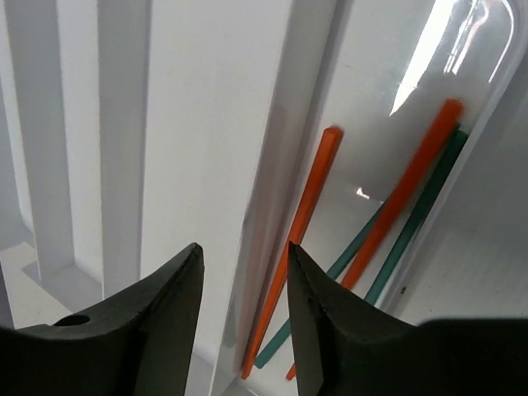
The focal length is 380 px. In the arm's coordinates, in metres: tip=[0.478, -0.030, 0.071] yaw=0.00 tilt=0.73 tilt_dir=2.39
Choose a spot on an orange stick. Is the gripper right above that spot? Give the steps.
Orange stick: at (333, 135)
Spot straight below the gripper: (305, 210)
Error right in the image ≈ 0.012 m
Error up in the image ≈ 0.040 m
Image right, in the arm's axes = (cos(yaw), sin(yaw)) = (cos(0.00), sin(0.00)) = (1.000, 0.000)
Image up, in the arm's axes = (-sin(yaw), cos(yaw)) = (0.000, 1.000)
Move = error right * image right + error up * image up = 0.012 * (1.000, 0.000) + 0.040 * (0.000, 1.000) = (0.012, 0.040) m
Goal = tip + move = (0.478, -0.030) + (0.012, 0.040) = (0.490, 0.010) m
Distance to move = sqrt(0.012^2 + 0.040^2) = 0.042 m
Lined up (within 0.02 m)? 0.042 >= 0.02, so no
